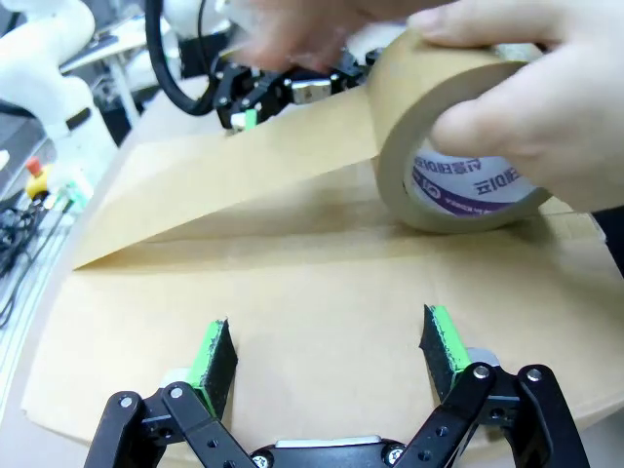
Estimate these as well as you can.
How far is the point at (76,165) from me, looking through this camera? Reply in plain English.
=> 21.0in, roughly.
What's the range from the camera to the point at (21,98)? Reply in plain English.
=> Somewhere near 15.3in.
what is distance of the point at (141,136) to the camera
Reply in plain English.
=> Around 19.7in.
Check whether the point at (47,186) lies at a greater depth than the point at (37,151).
=> No
Identify the one closer to the camera: the point at (261,115) or the point at (46,19). Reply in plain English.
=> The point at (261,115).
Estimate the real-world distance between the point at (47,186) and the point at (261,115). Reply in plain English.
=> The distance is about 23.2in.
